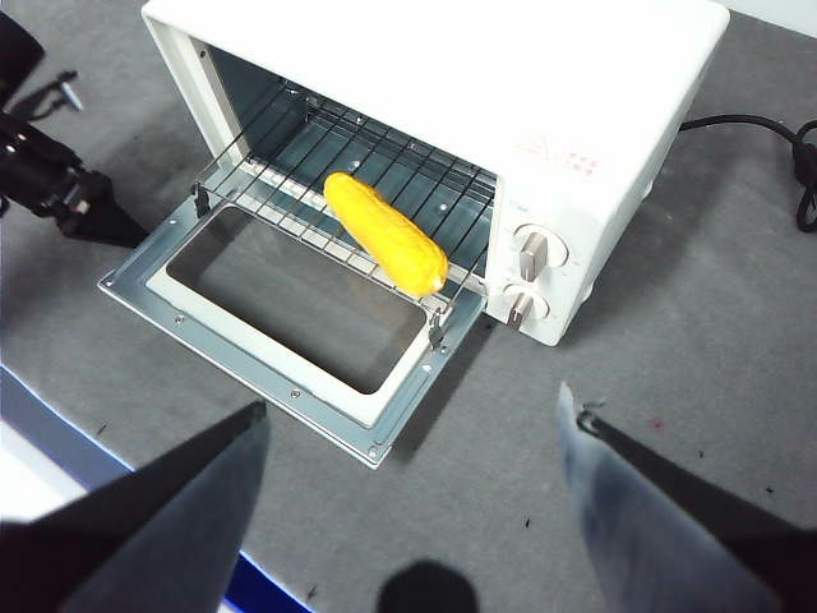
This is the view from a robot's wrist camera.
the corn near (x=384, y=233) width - 39 millimetres.
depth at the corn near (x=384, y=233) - 426 millimetres.
